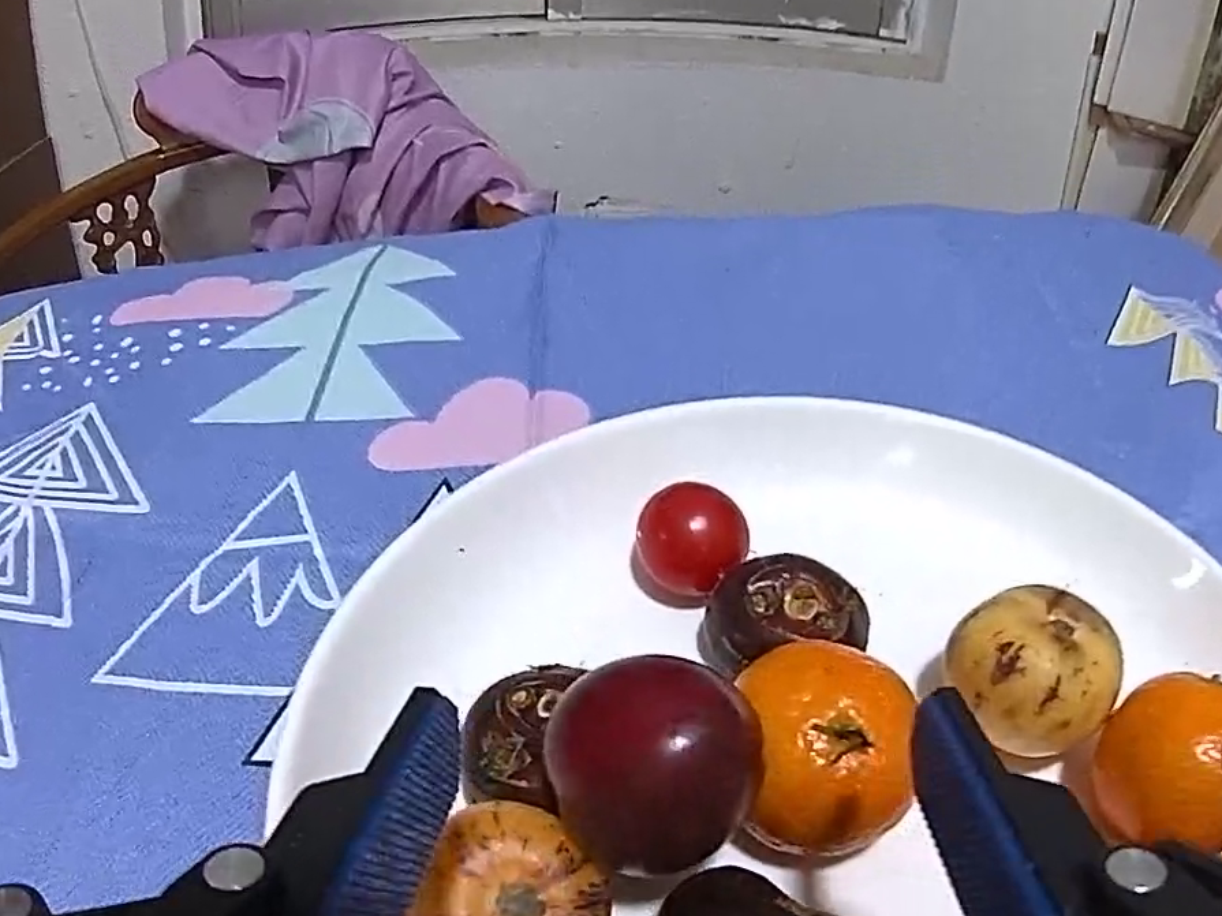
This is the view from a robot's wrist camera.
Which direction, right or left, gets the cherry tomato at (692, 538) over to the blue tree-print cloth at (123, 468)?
left
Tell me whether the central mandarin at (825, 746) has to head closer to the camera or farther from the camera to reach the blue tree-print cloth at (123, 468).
farther
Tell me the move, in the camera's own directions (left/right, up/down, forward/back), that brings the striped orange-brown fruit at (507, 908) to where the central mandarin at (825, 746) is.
5.7 centimetres to the right; 2.3 centimetres up; 2.4 centimetres forward
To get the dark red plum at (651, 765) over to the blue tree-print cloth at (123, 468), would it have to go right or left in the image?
left
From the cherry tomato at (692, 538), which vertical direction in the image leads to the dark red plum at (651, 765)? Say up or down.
down
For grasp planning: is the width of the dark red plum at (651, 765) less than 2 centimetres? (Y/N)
N
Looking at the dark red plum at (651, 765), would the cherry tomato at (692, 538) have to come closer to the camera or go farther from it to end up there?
closer
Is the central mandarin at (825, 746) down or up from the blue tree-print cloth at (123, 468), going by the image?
down
